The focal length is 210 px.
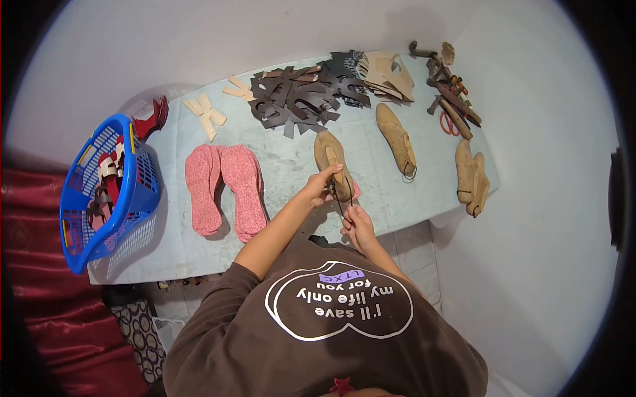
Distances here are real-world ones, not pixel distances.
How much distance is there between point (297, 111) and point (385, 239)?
104.3 centimetres

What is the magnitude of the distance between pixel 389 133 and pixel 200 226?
2.020 feet

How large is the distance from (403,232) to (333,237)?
0.954 m

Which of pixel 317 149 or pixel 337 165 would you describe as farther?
pixel 317 149

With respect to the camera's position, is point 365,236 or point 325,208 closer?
point 365,236

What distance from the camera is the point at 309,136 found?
60.8cm

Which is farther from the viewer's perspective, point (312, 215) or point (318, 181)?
point (312, 215)

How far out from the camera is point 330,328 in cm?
16.7

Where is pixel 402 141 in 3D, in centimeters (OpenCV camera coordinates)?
(26.5, -17.2, 54.6)

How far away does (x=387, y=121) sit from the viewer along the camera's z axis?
1.900 ft

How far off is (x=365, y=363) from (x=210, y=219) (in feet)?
1.621

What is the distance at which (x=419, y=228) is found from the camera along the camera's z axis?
50.71 inches

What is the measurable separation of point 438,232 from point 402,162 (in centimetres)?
95.8

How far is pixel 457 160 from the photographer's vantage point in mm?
598

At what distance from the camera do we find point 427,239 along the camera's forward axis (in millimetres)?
1301

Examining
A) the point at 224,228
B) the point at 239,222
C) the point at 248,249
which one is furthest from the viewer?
the point at 224,228

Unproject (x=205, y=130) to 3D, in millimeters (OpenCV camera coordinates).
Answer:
(-366, -236, 601)

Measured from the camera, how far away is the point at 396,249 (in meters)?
1.292

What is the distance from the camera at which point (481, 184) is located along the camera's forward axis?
0.542 m

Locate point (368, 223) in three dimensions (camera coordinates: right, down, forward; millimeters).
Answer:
(125, 54, 444)

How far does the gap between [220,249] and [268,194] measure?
221mm

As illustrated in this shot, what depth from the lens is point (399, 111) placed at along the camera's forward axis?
2.081 ft

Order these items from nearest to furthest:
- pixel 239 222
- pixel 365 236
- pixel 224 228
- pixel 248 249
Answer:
1. pixel 248 249
2. pixel 365 236
3. pixel 239 222
4. pixel 224 228
